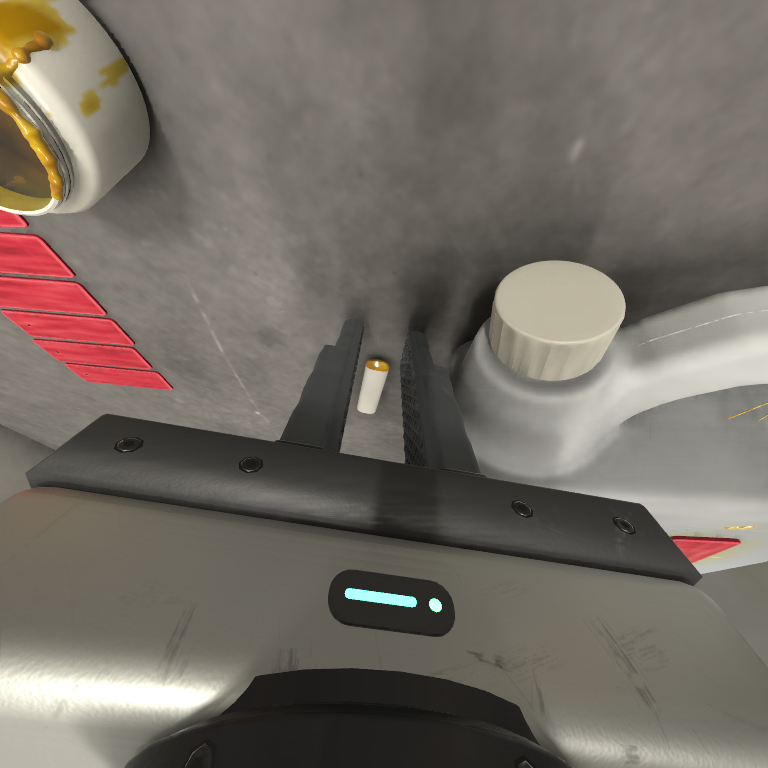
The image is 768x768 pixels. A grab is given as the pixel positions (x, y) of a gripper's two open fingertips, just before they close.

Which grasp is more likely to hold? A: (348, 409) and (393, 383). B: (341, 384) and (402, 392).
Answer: B

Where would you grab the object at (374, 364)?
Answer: [[348, 378], [397, 387]]

